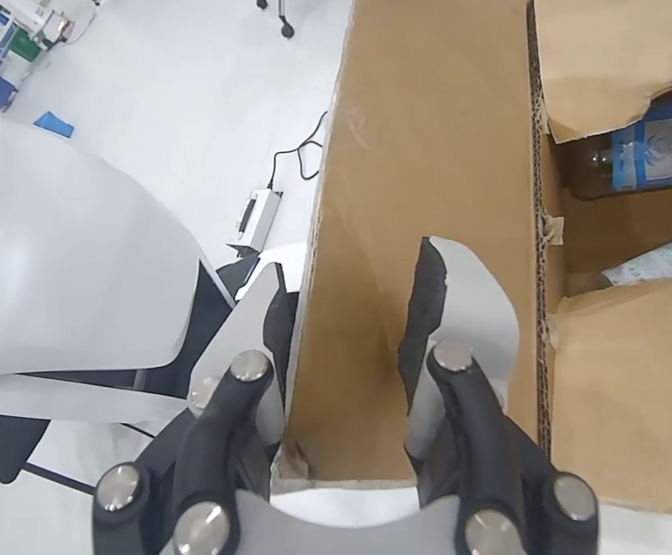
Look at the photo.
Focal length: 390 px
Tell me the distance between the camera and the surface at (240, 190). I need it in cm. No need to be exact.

158 cm

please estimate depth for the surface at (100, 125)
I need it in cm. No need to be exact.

249 cm

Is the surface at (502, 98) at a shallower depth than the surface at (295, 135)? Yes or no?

Yes

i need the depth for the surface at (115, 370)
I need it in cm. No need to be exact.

36 cm

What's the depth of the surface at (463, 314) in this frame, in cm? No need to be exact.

9 cm

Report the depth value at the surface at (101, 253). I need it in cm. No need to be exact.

30 cm

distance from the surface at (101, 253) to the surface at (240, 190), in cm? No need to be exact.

133 cm

